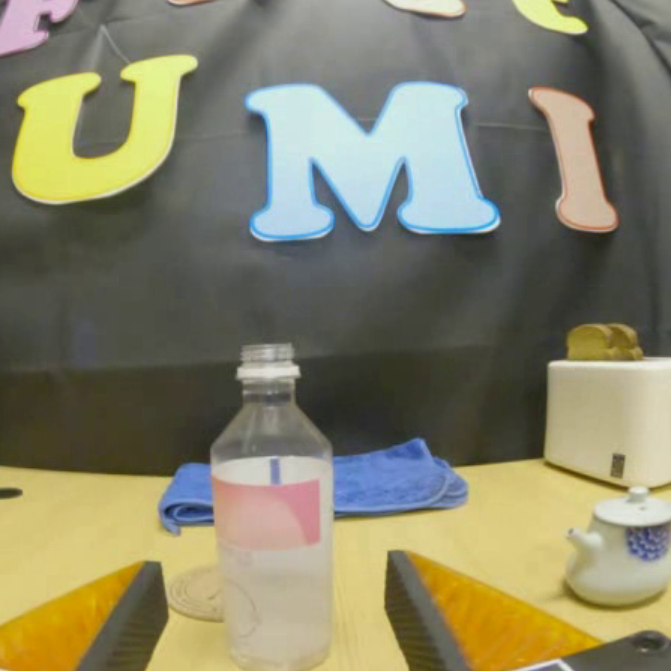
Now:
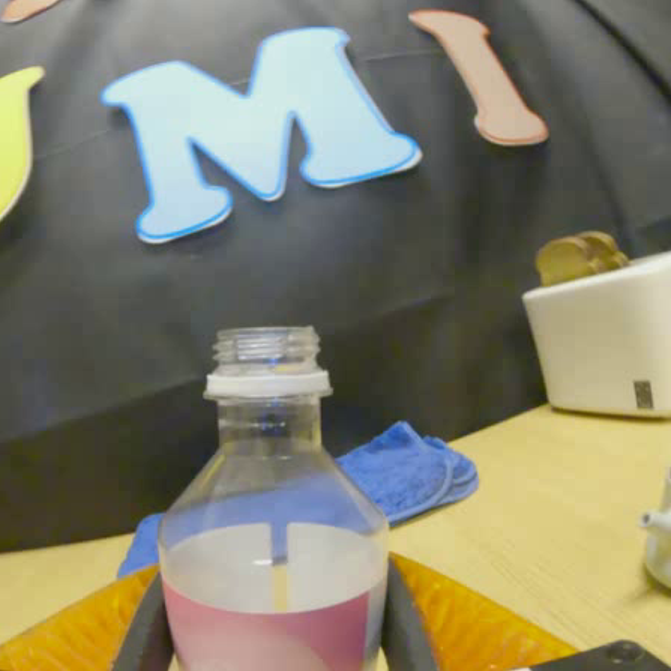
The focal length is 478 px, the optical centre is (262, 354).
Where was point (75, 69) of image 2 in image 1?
[226, 68]
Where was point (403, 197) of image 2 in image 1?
[475, 255]
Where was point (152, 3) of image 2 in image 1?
[305, 21]
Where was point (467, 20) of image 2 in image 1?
[579, 103]
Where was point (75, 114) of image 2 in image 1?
[218, 109]
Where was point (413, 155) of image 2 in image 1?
[493, 221]
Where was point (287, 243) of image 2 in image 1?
[369, 270]
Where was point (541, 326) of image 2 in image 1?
[555, 391]
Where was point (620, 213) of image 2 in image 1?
[658, 312]
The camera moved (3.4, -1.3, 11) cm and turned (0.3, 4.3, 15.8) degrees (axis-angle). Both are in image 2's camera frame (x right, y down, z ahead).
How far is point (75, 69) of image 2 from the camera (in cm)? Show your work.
Match in image 1: (226, 68)
Lens distortion: too large to triangulate
Depth by eye ~ 58.8 cm
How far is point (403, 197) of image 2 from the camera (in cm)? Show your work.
Match in image 1: (475, 255)
Lens distortion: too large to triangulate
Depth by eye ~ 58.5 cm
